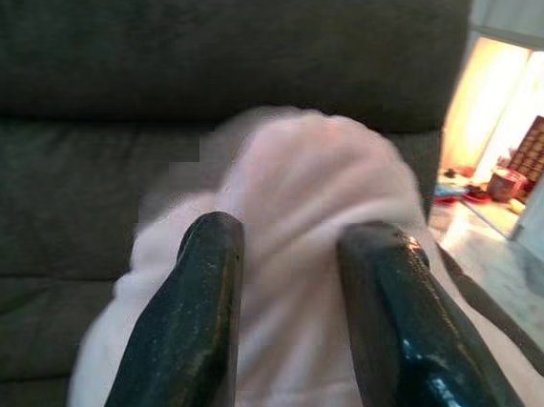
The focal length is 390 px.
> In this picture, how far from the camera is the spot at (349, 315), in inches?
3.3 in
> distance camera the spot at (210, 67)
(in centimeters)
42.1 cm
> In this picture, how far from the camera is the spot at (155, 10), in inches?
15.2 in
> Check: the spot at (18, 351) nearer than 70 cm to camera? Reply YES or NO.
YES
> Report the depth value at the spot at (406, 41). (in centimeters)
48.8 cm
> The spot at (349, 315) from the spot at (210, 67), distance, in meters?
0.389 m
